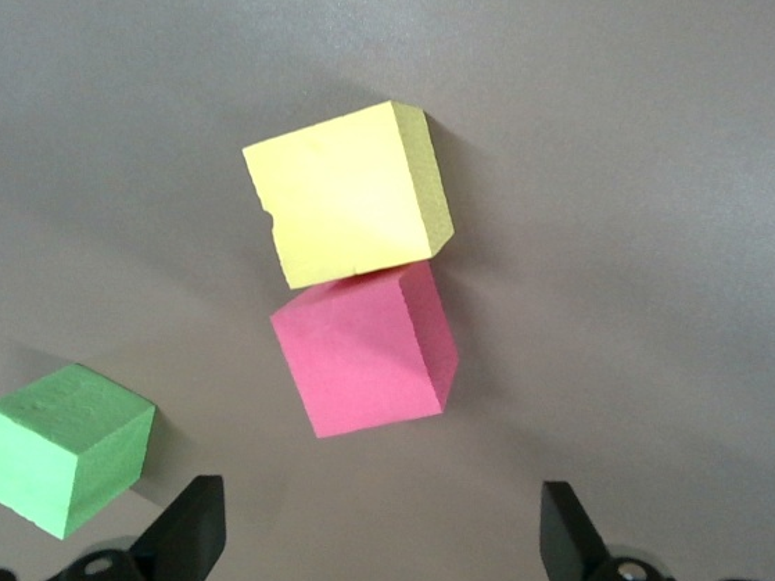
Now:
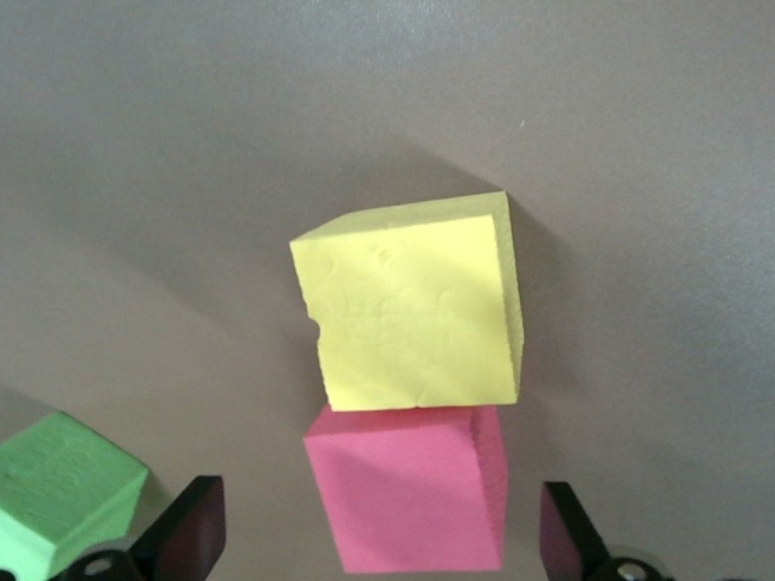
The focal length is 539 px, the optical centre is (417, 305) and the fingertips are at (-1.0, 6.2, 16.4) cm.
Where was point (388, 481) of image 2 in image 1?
[342, 344]
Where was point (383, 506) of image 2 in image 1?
[340, 368]
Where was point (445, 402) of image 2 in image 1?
[377, 266]
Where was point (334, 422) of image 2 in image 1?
[295, 303]
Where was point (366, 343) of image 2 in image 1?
[311, 225]
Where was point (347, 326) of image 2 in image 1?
[294, 212]
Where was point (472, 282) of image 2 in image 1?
[385, 160]
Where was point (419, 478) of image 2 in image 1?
[366, 337]
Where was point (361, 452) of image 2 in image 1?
[317, 321]
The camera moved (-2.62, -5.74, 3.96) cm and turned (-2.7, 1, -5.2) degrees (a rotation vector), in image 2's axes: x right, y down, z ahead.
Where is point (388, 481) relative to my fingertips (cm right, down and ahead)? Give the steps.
Match in image 1: (342, 344)
Lens distortion: small
Corrected for the turn = (342, 344) rotated by (2.7, -1, 5.2) degrees = (330, 311)
Shift in y = 311 - 481 = -170 px
Pixels from centre = 311 - 305 = 6 px
Depth = (focal length * move down - pixels from centre * move ahead) / shift = (539 * (-5.74) - 6 * 3.96) / (-170) = (-3093.86 - 23.76) / (-170) = -3117.62 / (-170) = 18.3 cm
Right of the camera = (x - centre x) * depth / focal length = (388 - 417) * 18.3 / 539 = -1.0 cm
Down from the camera = (y - centre y) * depth / focal length = (481 - 305) * 18.3 / 539 = 6.0 cm
From the fingertips = (right, down, depth) - fingertips = (-1.0, 6.0, 18.3) - (-1.0, 6.2, 16.4) = (0.0, -0.2, 1.9) cm
Would the fingertips close on that exact spot? no
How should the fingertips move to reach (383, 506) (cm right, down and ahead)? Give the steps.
Match in image 1: (340, 368)
Lens distortion: small
Corrected for the turn = (340, 368) rotated by (2.7, -1, 5.2) degrees = (326, 335)
Shift in y = 335 - 506 = -171 px
Pixels from centre = 335 - 305 = 30 px
Depth = (focal length * move down - pixels from centre * move ahead) / shift = (539 * (-5.74) - 30 * 3.96) / (-171) = (-3093.86 - 118.8) / (-171) = -3212.66 / (-171) = 18.8 cm
Right of the camera = (x - centre x) * depth / focal length = (383 - 417) * 18.8 / 539 = -1.2 cm
Down from the camera = (y - centre y) * depth / focal length = (506 - 305) * 18.8 / 539 = 7.0 cm
From the fingertips = (right, down, depth) - fingertips = (-1.2, 7.0, 18.8) - (-1.0, 6.2, 16.4) = (-0.2, 0.8, 2.4) cm
Would the fingertips close on that exact spot? no
